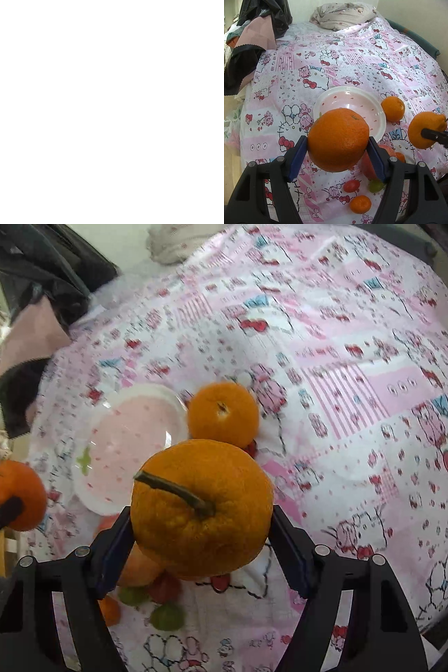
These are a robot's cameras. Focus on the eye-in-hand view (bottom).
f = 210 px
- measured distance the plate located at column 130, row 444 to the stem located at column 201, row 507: 24.1 centimetres
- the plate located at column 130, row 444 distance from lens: 28.7 centimetres
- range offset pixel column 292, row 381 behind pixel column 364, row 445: 5.6 centimetres
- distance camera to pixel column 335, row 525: 17.5 centimetres
